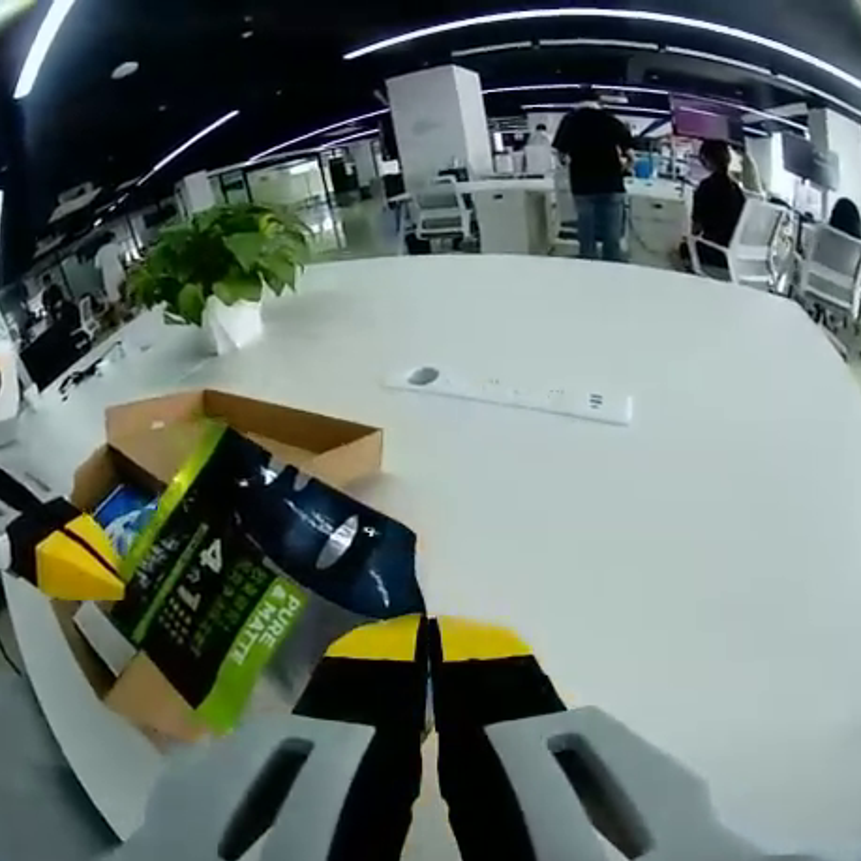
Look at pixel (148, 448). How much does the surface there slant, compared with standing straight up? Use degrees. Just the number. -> 65
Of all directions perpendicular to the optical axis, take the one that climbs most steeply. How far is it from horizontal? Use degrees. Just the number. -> 52
